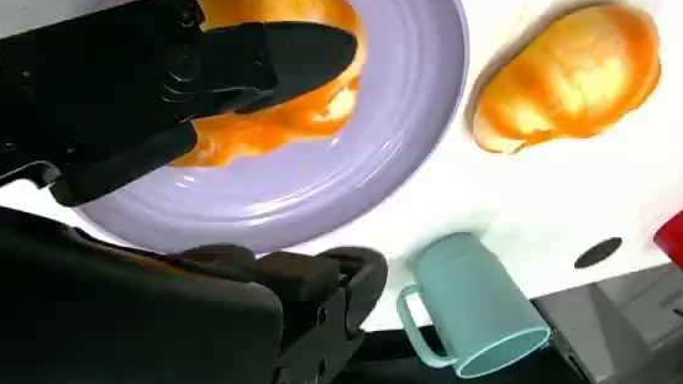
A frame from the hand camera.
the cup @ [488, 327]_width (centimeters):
9.3
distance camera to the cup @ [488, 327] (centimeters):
34.6
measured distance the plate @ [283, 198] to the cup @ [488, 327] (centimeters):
18.5
